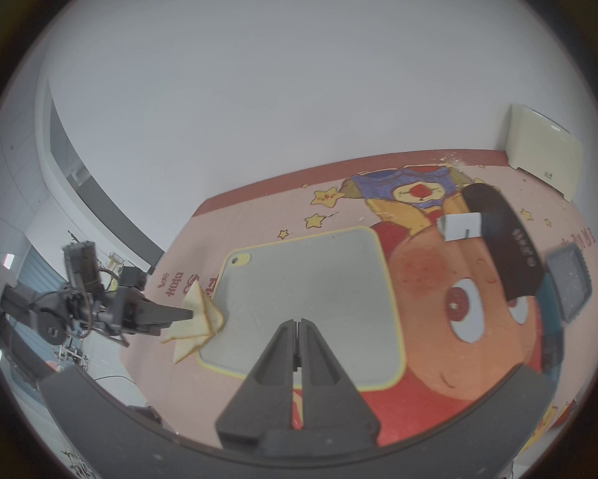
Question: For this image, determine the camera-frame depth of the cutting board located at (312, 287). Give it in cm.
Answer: 19.7

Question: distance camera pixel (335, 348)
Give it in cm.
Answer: 14.1

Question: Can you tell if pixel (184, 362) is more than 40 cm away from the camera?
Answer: No

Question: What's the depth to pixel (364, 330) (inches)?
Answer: 5.7

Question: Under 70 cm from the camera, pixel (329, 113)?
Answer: Yes

